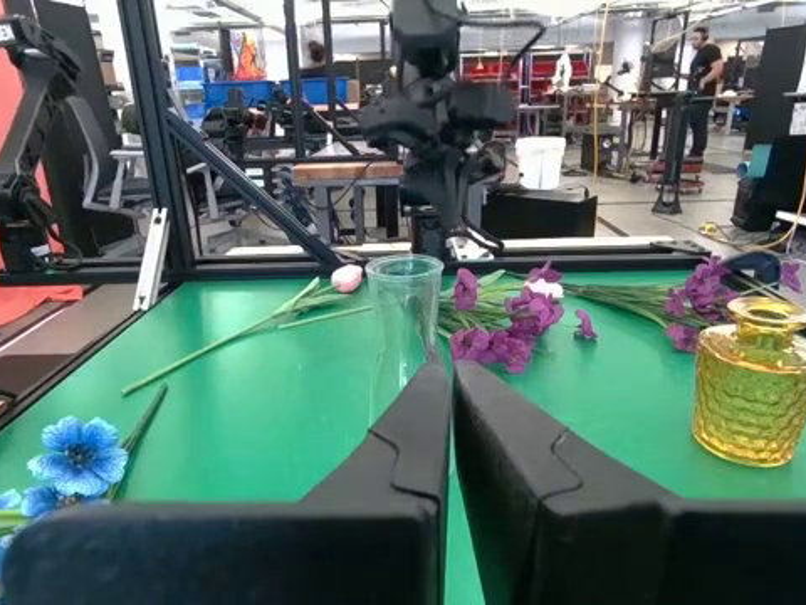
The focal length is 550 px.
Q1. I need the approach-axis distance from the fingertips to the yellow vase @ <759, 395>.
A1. Around 19.5 centimeters

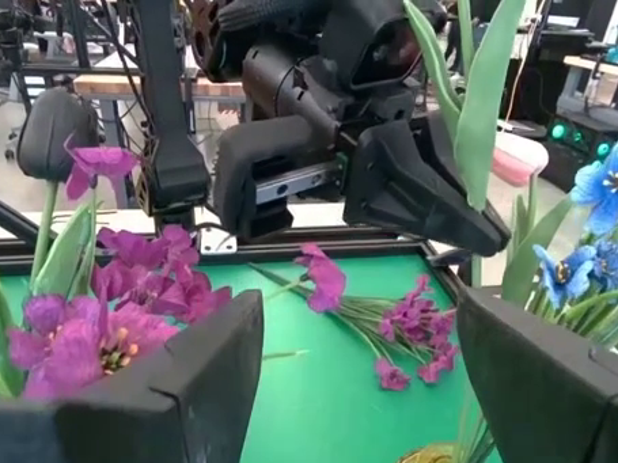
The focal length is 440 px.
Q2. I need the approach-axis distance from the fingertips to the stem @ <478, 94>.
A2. Around 9.7 centimeters

